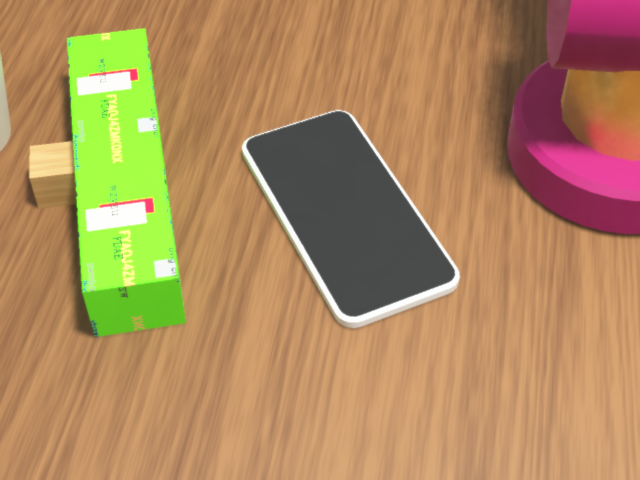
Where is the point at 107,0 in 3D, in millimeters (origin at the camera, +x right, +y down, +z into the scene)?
(-145, -163, 733)

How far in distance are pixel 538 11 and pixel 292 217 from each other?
0.251 m

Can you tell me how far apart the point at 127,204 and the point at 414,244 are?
15.5 cm

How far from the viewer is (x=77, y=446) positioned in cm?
51.4

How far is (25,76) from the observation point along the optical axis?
0.684 metres

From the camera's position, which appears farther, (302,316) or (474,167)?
(474,167)

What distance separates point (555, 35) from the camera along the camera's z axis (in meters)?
0.547

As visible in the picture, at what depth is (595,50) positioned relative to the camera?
0.521 metres

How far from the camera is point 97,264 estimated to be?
0.534 metres

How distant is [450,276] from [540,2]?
25.6 cm

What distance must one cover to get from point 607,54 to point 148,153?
244 mm

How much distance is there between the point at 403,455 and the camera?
1.674ft

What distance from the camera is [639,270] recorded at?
0.582 meters

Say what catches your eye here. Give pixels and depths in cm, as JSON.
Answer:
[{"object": "cube", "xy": [53, 174], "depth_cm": 59.4}]

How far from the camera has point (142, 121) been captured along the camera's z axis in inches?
23.62

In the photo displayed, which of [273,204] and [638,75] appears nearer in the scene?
[638,75]

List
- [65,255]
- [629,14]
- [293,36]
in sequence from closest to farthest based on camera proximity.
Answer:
[629,14] → [65,255] → [293,36]

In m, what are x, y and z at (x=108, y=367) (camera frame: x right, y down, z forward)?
(-0.107, 0.064, 0.542)
